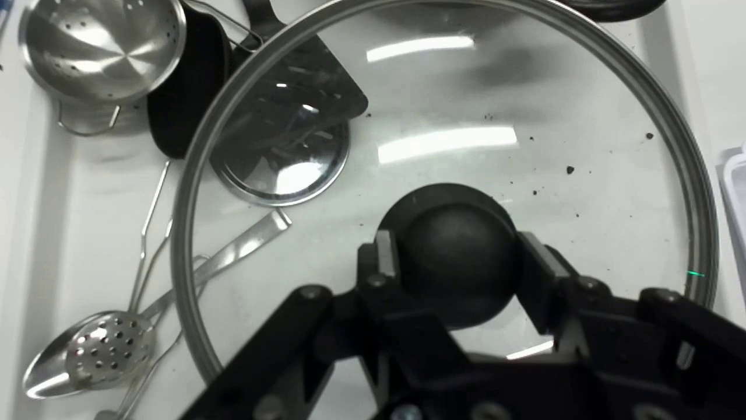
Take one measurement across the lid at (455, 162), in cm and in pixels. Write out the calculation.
Actual span ≈ 23.8 cm
Opposite edges: (175, 205), (687, 128)
Span in pixels = √((687 - 175)² + (205 - 128)²) = 518 px
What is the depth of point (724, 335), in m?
0.103
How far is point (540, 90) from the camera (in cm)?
32.9
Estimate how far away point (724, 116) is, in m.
0.336
